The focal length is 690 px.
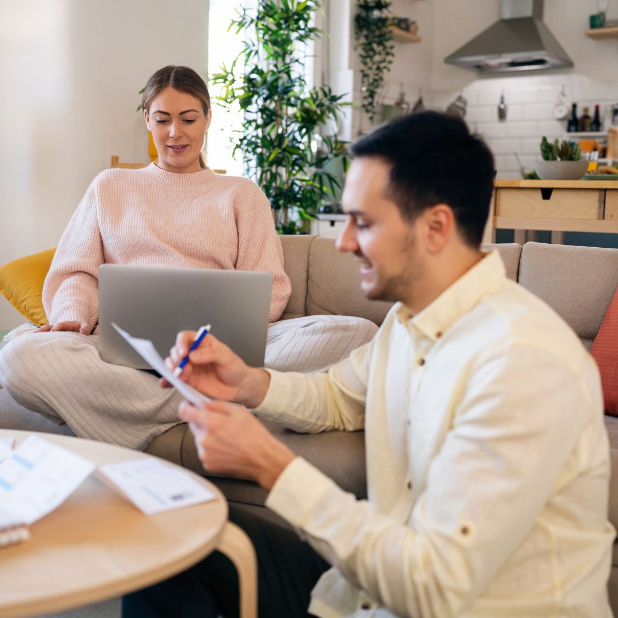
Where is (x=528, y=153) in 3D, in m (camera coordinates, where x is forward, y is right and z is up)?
(5.75, 1.83, 1.30)

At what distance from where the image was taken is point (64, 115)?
3.34 metres

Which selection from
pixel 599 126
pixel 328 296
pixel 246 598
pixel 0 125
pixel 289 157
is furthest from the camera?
pixel 599 126

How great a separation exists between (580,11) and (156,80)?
4556 millimetres

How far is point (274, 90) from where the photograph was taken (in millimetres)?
3748

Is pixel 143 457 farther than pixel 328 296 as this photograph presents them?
No

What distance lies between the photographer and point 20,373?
1460 millimetres

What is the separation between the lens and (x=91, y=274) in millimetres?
2006

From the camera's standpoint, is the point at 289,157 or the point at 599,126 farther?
the point at 599,126

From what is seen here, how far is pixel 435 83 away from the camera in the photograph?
20.0 ft

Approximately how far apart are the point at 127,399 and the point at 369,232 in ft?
2.81

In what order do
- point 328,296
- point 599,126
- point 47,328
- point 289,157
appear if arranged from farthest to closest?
point 599,126
point 289,157
point 328,296
point 47,328

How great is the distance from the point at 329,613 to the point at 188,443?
2.25ft

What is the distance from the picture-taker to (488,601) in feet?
2.60

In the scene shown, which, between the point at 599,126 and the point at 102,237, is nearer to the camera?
the point at 102,237

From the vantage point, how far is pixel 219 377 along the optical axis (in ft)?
3.63

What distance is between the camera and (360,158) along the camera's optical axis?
90 centimetres

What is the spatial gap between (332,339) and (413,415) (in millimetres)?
833

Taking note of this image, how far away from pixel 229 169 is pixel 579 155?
232 cm

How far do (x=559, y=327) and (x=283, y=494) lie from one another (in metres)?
0.38

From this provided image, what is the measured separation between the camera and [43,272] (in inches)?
88.4

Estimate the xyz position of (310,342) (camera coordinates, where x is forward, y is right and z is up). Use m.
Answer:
(1.72, 0.00, -0.08)

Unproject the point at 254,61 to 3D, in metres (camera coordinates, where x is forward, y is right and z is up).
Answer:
(4.45, -0.35, 1.60)
